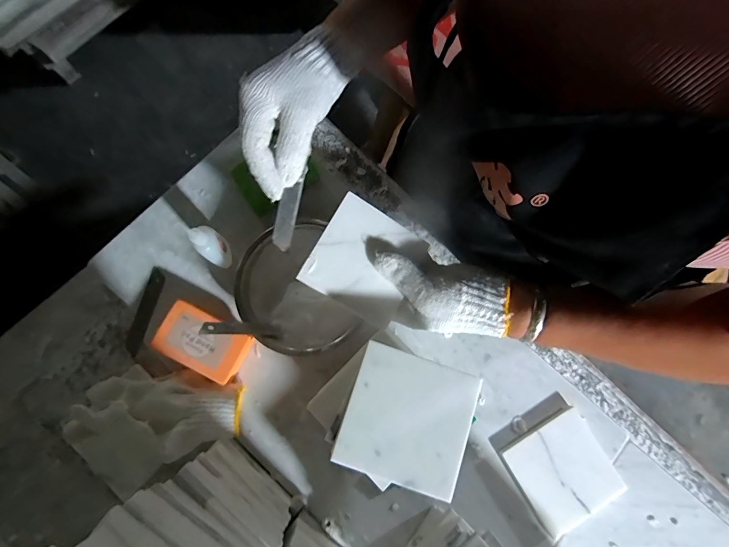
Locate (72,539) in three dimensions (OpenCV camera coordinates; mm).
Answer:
(-306, 279, 396)

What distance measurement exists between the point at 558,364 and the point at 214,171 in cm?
49.2

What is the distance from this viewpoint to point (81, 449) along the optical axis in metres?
0.39

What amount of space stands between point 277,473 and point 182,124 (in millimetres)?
1335

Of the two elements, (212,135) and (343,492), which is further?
(212,135)

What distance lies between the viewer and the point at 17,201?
114.0 cm

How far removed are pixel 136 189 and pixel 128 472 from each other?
44.61 inches

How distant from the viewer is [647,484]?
43.0 centimetres

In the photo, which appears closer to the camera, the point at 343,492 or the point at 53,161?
the point at 343,492

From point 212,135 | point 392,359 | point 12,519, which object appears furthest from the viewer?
point 212,135

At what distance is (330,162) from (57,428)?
0.44 m

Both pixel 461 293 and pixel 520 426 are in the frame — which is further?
pixel 520 426

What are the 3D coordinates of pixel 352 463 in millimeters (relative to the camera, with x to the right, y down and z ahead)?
(-9, 151, 300)

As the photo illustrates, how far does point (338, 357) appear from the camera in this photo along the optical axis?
44.3 cm

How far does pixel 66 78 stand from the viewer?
140.2 cm

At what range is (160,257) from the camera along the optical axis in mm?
458

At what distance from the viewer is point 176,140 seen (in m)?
1.34

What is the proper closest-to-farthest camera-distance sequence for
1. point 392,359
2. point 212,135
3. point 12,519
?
1. point 392,359
2. point 12,519
3. point 212,135

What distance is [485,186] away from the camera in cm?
27.9

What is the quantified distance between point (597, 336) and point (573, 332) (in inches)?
0.69

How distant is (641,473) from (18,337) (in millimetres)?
739

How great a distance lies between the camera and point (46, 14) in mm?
1220

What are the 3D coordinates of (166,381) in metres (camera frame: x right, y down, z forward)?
(-0.213, 0.117, 0.407)
